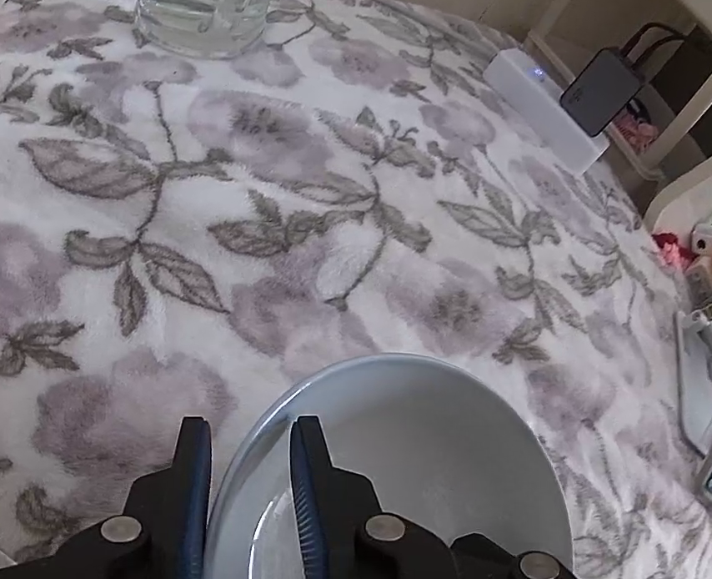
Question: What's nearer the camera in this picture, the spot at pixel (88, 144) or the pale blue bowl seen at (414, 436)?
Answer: the pale blue bowl seen at (414, 436)

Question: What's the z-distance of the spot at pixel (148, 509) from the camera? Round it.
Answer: 8 centimetres

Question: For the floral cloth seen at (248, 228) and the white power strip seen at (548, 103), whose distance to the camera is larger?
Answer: the white power strip

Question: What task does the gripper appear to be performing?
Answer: Gripping or releasing a bowl's rim

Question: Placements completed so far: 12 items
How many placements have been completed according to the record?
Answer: 12 items

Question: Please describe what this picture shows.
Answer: A black gripper has its jaws on either side of the rim of a pale bowl on a surface covered with a floral cloth, with a clear glass container and a white power strip farther back.

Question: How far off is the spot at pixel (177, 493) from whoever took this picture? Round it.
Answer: 9 centimetres

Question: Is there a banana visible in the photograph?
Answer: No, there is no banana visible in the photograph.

